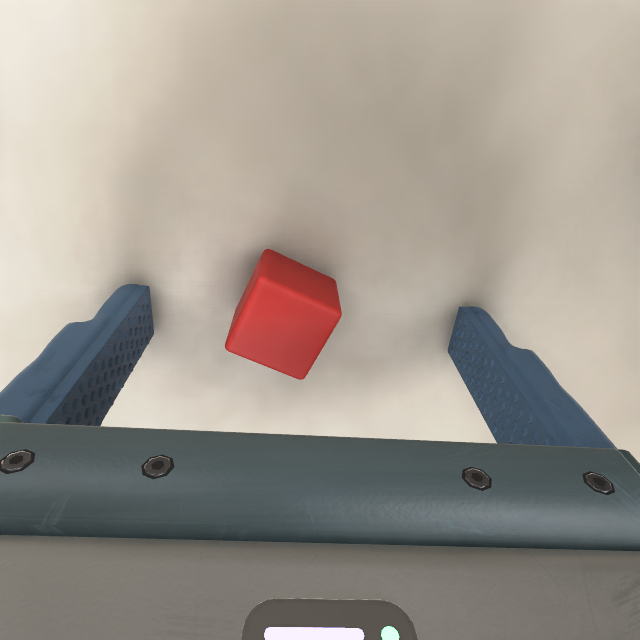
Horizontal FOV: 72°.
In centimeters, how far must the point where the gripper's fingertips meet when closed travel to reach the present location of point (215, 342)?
3.6

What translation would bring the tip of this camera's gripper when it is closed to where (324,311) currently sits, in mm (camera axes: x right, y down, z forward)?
(6, -2, -32)

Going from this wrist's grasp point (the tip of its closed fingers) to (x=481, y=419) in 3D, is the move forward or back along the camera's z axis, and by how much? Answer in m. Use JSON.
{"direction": "forward", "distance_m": 0.025}

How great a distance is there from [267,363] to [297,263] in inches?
1.41

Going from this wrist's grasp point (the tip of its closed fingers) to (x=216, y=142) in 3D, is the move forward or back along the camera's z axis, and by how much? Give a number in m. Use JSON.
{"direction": "back", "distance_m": 0.029}

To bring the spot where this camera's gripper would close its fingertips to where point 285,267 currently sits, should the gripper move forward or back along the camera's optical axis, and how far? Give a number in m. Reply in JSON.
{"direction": "back", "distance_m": 0.022}

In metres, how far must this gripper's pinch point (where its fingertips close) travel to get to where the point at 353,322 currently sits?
0.02

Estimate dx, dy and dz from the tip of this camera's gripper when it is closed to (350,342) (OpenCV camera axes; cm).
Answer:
(1.7, 0.9, 0.5)

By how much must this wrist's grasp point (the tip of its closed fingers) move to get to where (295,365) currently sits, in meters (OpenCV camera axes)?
(-0.003, 0.015, -0.024)

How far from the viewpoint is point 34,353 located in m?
0.17

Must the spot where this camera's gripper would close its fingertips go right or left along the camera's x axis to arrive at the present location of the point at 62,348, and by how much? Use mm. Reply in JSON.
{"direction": "left", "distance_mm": 62}

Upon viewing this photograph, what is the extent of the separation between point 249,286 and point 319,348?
30 millimetres

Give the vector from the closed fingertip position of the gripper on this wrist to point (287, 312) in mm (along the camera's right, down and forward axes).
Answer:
(-5, -2, -33)

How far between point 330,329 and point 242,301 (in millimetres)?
30

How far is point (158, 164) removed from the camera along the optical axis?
0.14 m

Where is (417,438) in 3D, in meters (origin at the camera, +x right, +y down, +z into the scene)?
(0.042, 0.052, 0.193)

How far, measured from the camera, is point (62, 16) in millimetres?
119

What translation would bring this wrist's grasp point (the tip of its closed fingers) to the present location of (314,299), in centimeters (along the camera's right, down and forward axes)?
(0.3, -0.6, -3.3)

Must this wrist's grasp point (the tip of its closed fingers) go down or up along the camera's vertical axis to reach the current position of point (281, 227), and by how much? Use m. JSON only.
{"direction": "up", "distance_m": 0.031}

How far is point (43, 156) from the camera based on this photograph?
0.14 meters
